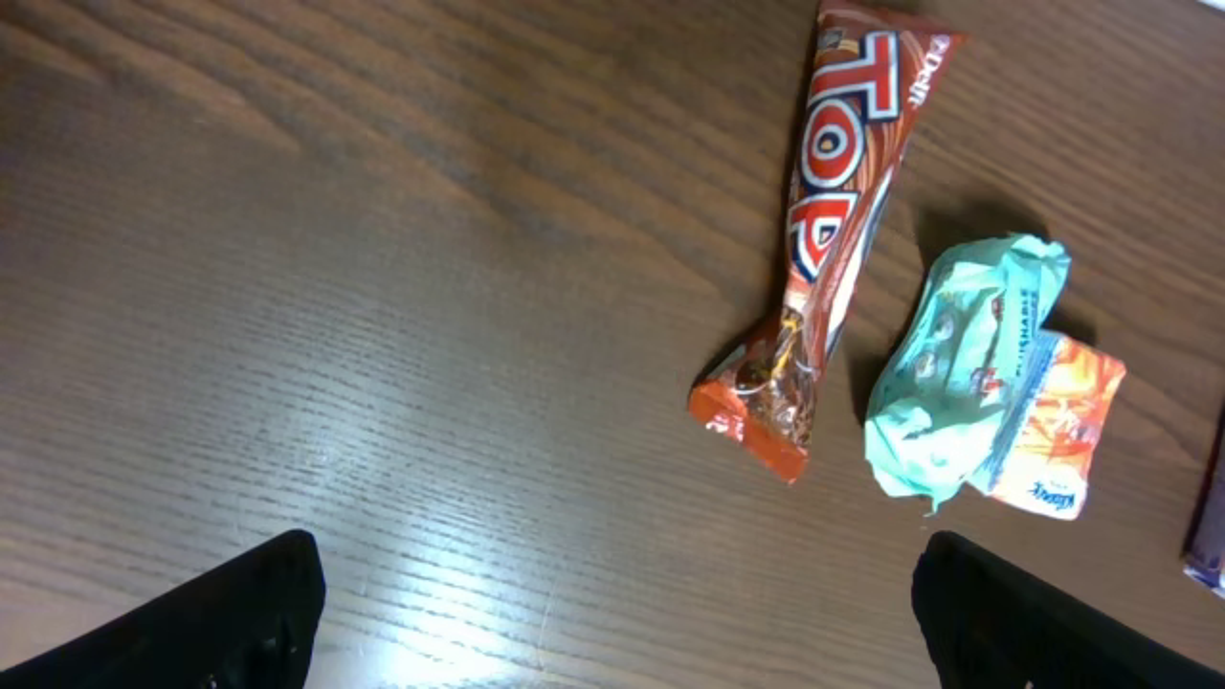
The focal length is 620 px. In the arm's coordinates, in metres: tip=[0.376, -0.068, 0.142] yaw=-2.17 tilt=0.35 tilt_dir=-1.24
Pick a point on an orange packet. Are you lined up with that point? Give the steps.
Orange packet: at (883, 50)
Going straight down, the gripper lands at: (530, 364)
Offset right in the picture ≈ 0.120 m
Offset up in the picture ≈ 0.115 m
Picture right, in the arm's axes = (cos(yaw), sin(yaw)) = (cos(-2.17), sin(-2.17)) = (-0.564, -0.826)
Picture up, in the arm's axes = (-sin(yaw), cos(yaw)) = (0.826, -0.564)
Move = offset right * picture right + offset up * picture up = 0.120 * (-0.564, -0.826) + 0.115 * (0.826, -0.564) = (0.027, -0.164) m
Target = tip + move = (0.376, -0.068) + (0.027, -0.164) = (0.403, -0.232) m
Length of the move = sqrt(0.027^2 + (-0.164)^2) = 0.166 m
Lined up (within 0.02 m)? 0.166 >= 0.02, so no
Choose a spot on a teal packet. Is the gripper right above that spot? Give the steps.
Teal packet: at (946, 391)
Going straight down, the gripper lands at: (530, 364)
Offset right in the picture ≈ 0.161 m
Offset up in the picture ≈ -0.009 m
Picture right, in the arm's axes = (cos(yaw), sin(yaw)) = (cos(-2.17), sin(-2.17)) = (-0.564, -0.826)
Picture up, in the arm's axes = (-sin(yaw), cos(yaw)) = (0.826, -0.564)
Move = offset right * picture right + offset up * picture up = 0.161 * (-0.564, -0.826) + (-0.009) * (0.826, -0.564) = (-0.098, -0.128) m
Target = tip + move = (0.376, -0.068) + (-0.098, -0.128) = (0.278, -0.196) m
Length of the move = sqrt((-0.098)^2 + (-0.128)^2) = 0.161 m
Lined up (within 0.02 m)? 0.161 >= 0.02, so no
